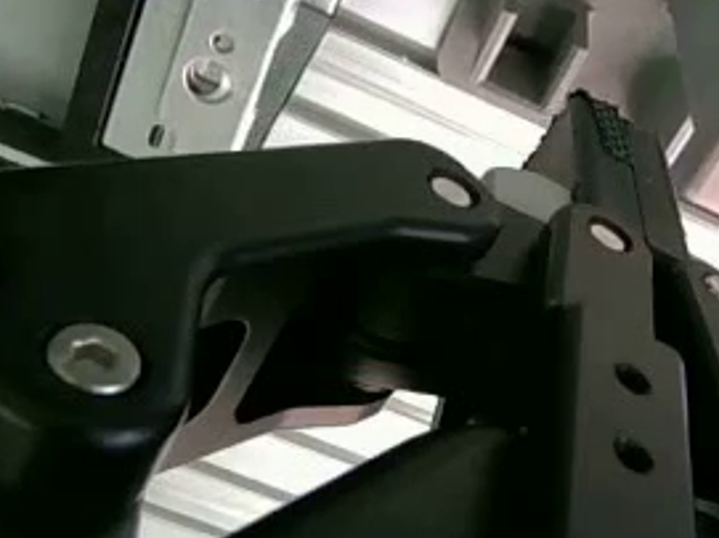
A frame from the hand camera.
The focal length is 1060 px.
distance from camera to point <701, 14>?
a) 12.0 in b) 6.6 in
a
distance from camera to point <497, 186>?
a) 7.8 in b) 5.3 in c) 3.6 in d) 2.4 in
b
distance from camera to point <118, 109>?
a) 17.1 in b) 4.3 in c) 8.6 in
c
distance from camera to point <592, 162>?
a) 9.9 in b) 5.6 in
b
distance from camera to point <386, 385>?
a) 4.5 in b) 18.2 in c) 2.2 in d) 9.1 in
a
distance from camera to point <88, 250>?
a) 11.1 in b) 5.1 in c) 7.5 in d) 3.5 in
d
